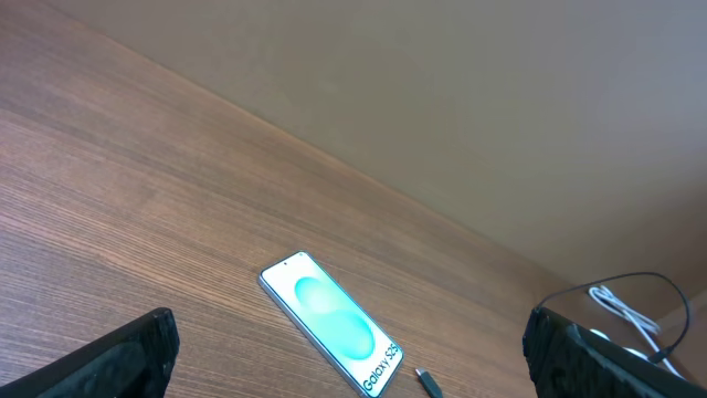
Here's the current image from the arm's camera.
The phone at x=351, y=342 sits 31.3 cm from the camera.
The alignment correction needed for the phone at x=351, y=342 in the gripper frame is 0.2 cm to the left and 17.7 cm down.
